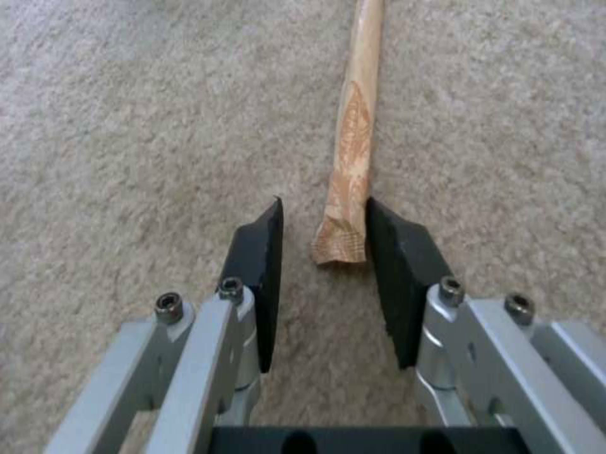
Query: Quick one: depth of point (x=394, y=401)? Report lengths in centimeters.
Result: 10.0 centimeters.
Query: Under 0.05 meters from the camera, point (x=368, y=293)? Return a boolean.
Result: False
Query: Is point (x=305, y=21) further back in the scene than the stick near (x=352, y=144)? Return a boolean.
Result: True
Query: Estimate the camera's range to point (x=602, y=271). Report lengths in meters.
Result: 0.104 meters.
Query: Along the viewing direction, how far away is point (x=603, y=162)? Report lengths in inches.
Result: 4.7 inches.
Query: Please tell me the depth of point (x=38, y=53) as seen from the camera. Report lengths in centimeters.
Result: 24.5 centimeters.
